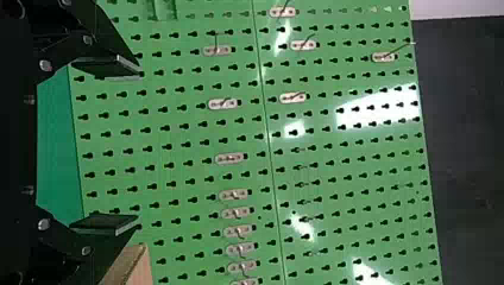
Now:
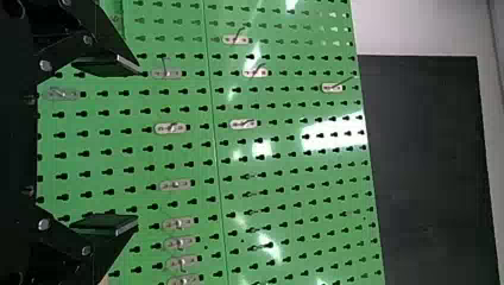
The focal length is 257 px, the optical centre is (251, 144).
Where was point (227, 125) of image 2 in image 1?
[277, 99]
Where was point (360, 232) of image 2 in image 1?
[413, 205]
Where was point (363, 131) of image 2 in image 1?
[416, 102]
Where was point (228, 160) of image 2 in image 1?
[279, 134]
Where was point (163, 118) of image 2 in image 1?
[215, 94]
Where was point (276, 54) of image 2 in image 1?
[324, 24]
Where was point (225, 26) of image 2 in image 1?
[272, 0]
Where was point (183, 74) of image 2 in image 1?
[232, 50]
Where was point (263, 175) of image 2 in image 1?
[313, 148]
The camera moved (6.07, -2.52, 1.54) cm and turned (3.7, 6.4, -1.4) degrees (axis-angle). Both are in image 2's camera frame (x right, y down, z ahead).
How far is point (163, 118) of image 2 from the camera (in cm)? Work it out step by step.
Same point in image 1: (215, 94)
Lens distortion: small
Corrected for the turn = (215, 94) rotated by (-3.7, -6.4, 1.4) degrees = (187, 109)
Parallax in x = 187 - 163 = 24 px
Pixels from centre = 187 - 251 = -64 px
Depth = (focal length * move right - pixels from centre * move ahead) / parallax = (257 * 6.07 - (-64) * 1.54) / 24 = (1559.99 - (-98.56)) / 24 = 1658.55 / 24 = 69.1 cm
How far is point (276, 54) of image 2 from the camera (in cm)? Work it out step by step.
Same point in image 1: (324, 24)
Lens distortion: small
Corrected for the turn = (324, 24) rotated by (-3.7, -6.4, 1.4) degrees = (295, 48)
Parallax in x = 295 - 276 = 19 px
Pixels from centre = 295 - 251 = 44 px
Depth = (focal length * move right - pixels from centre * move ahead) / parallax = (257 * 6.07 - 44 * 1.54) / 19 = (1559.99 - 67.76) / 19 = 1492.23 / 19 = 78.5 cm
